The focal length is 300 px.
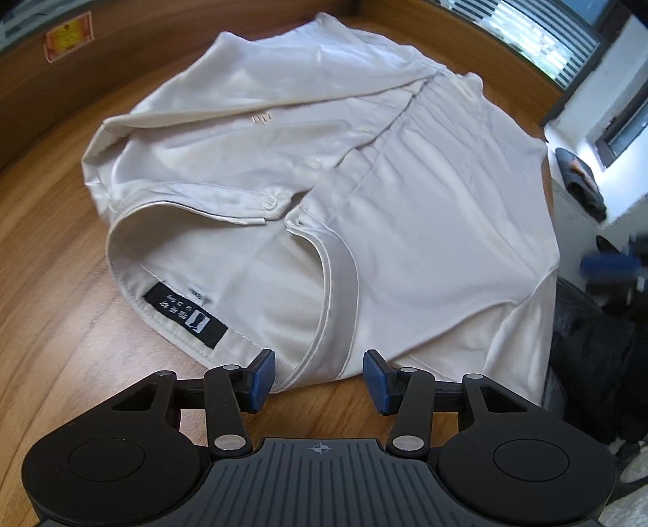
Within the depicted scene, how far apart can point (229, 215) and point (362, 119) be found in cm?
20.6

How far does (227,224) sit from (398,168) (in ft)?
0.584

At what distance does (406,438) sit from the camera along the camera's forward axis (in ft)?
0.205

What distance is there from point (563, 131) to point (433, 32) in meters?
1.171

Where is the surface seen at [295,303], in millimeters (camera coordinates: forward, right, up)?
(193, -18, -13)

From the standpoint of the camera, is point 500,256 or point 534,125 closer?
point 500,256

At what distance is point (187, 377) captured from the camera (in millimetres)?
159

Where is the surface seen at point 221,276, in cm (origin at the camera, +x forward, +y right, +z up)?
(19.3, -6.7, 0.4)

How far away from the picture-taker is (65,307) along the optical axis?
0.152 meters

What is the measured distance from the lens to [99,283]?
16.7cm

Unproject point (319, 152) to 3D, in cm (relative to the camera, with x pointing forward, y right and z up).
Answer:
(26.9, -0.4, 12.1)

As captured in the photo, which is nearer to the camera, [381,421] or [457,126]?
[381,421]

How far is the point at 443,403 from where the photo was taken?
9.0 centimetres

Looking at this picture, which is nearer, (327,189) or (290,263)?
(290,263)

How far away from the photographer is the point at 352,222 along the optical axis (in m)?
0.240

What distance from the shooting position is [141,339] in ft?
0.529

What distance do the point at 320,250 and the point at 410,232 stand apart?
0.102 meters

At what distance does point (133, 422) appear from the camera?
0.197 ft

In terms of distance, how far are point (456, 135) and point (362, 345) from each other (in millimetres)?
333

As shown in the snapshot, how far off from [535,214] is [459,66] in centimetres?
52.3

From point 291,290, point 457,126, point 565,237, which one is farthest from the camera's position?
point 565,237

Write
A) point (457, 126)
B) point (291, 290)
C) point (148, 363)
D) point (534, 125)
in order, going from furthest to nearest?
point (534, 125)
point (457, 126)
point (291, 290)
point (148, 363)

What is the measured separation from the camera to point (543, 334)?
244 millimetres
